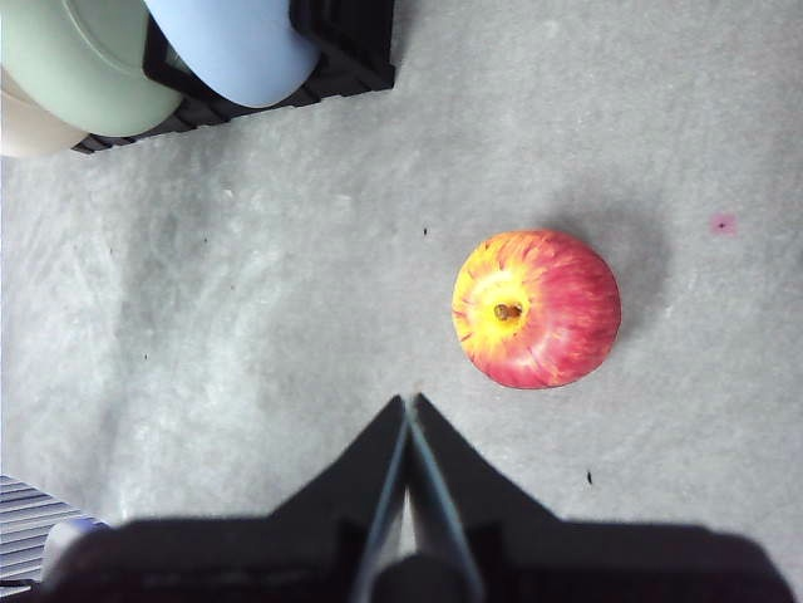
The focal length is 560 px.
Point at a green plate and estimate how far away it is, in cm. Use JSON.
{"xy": [70, 50], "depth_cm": 35.0}
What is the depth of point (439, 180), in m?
0.346
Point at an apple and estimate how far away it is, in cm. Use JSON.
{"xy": [536, 307], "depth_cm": 23.5}
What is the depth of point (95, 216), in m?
0.579
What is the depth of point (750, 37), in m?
0.257
